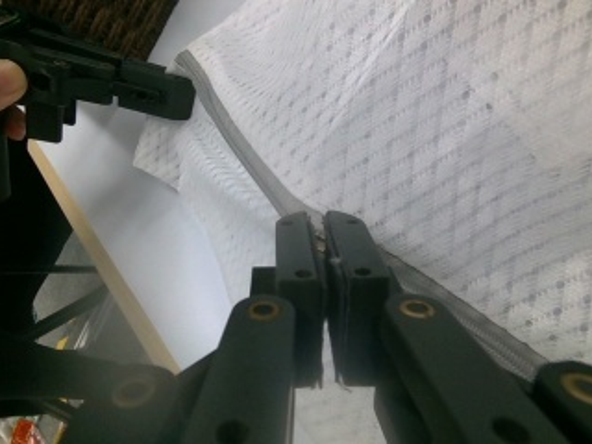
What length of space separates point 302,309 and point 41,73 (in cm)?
17.1

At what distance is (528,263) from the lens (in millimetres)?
125

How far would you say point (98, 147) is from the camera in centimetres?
33.0

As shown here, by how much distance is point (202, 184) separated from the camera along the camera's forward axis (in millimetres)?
220

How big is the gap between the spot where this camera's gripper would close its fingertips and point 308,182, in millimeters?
63

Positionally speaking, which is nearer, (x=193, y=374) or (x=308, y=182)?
(x=193, y=374)

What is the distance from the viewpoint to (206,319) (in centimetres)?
20.9

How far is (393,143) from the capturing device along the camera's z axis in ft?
0.497

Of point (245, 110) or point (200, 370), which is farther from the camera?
point (245, 110)

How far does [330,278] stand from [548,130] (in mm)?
89

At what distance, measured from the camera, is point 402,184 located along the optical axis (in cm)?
14.8

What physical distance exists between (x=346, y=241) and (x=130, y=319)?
20.2 centimetres

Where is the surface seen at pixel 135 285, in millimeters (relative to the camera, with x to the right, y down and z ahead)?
(-103, 41, 254)

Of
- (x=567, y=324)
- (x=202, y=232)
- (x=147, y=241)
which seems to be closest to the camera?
(x=567, y=324)

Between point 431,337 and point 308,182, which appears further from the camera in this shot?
point 308,182

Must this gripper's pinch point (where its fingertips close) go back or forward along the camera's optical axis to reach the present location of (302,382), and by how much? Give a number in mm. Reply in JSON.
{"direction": "back", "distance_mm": 30}

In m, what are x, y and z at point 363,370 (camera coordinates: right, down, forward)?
(0.014, 0.030, 0.082)

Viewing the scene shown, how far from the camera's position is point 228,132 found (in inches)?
8.10

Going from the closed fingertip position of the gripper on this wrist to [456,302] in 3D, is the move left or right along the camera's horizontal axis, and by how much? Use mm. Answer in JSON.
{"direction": "right", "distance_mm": 42}

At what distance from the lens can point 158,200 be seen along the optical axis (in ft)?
0.851

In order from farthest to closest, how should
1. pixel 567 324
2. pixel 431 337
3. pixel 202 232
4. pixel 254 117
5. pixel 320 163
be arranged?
pixel 202 232 > pixel 254 117 > pixel 320 163 > pixel 567 324 > pixel 431 337

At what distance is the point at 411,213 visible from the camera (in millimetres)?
145

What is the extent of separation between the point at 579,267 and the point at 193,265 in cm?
17.6

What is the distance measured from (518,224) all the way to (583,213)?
17 millimetres

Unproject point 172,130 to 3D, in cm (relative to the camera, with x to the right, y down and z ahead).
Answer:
(-7.3, -5.4, 23.7)

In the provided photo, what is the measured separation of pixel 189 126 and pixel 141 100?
0.030m

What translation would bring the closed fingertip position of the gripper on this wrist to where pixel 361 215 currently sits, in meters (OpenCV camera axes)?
(0.020, -0.009, 0.043)
